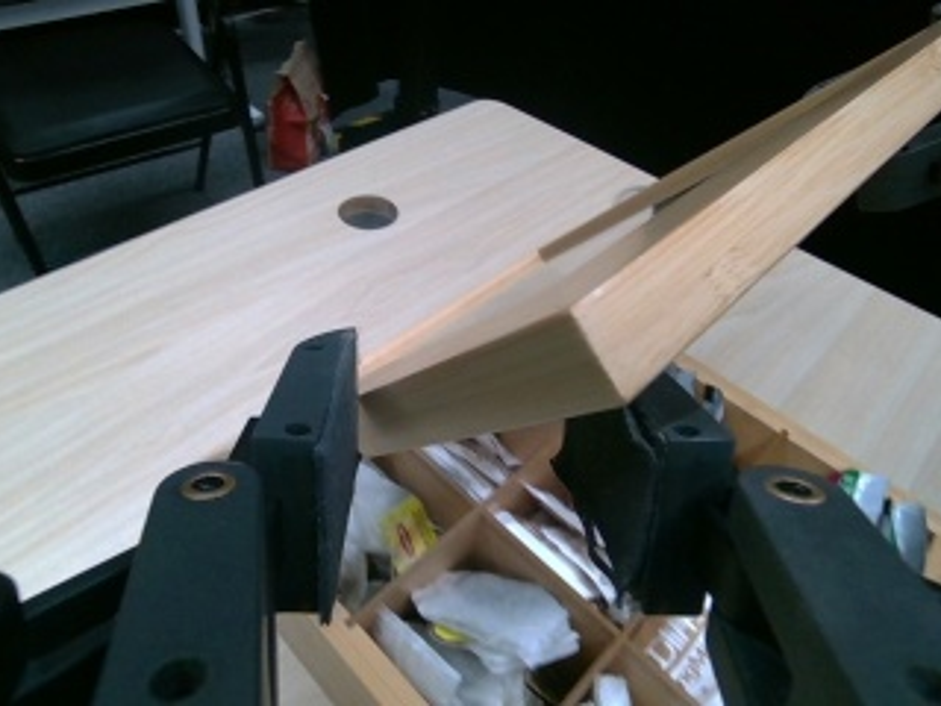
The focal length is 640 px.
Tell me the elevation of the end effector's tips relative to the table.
218 mm.
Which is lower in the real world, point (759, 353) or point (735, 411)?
Point (759, 353).
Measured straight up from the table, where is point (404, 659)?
68 mm.
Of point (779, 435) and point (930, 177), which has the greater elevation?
Point (930, 177).
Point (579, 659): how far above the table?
58 mm.
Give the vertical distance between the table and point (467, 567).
44 mm.
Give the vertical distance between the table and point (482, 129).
0 mm.
